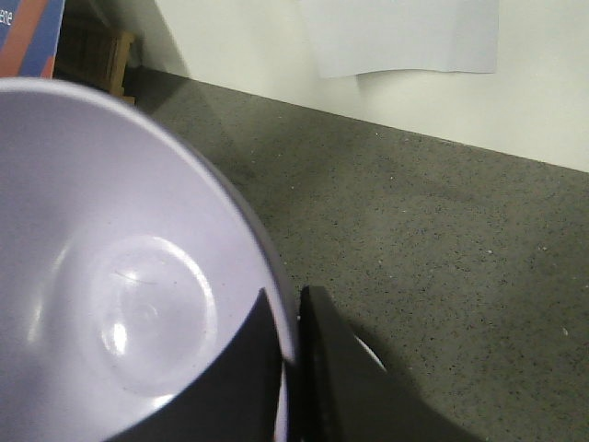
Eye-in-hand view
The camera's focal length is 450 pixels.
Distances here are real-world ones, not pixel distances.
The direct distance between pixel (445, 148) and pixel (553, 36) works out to 7.6 inches.
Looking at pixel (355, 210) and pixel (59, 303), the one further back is pixel (355, 210).
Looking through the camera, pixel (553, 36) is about 16.3 inches away.
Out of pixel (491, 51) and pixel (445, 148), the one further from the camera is pixel (445, 148).
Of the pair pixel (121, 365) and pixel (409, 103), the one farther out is pixel (409, 103).
